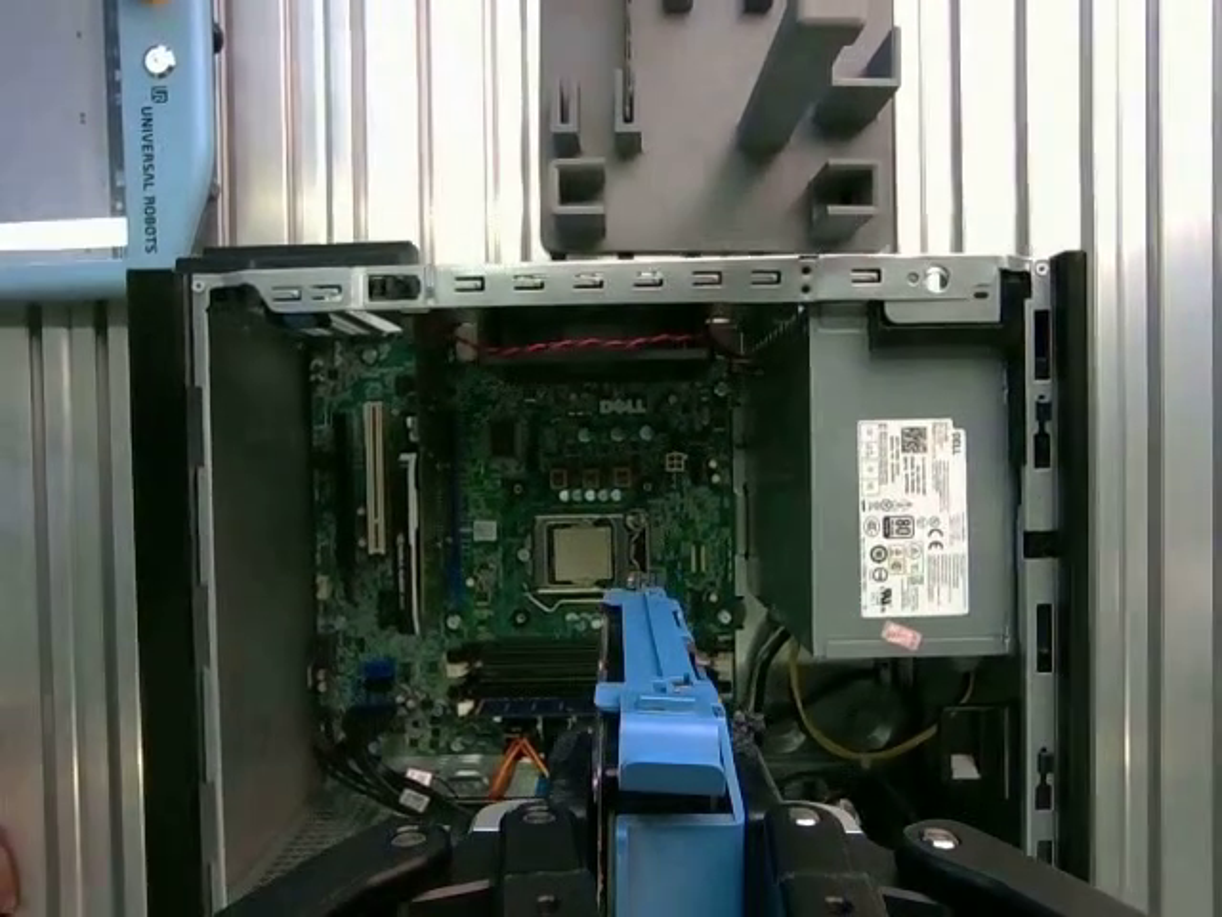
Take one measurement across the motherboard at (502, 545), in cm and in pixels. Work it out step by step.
Actual span ≈ 24.2 cm
Endpoints: (315, 549), (733, 541)
Span in the image = √((733 - 315)² + (549 - 541)²) = 418 px
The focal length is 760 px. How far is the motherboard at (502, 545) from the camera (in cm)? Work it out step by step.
Depth = focal length × actual span / span in the image = 760 × 24.2 / 418 = 44.0 cm
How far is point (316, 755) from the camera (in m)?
0.41
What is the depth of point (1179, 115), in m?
0.45
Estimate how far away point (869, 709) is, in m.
0.45
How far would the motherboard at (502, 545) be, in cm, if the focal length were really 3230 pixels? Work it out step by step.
Depth = focal length × actual span / span in the image = 3230 × 24.2 / 418 = 187.0 cm
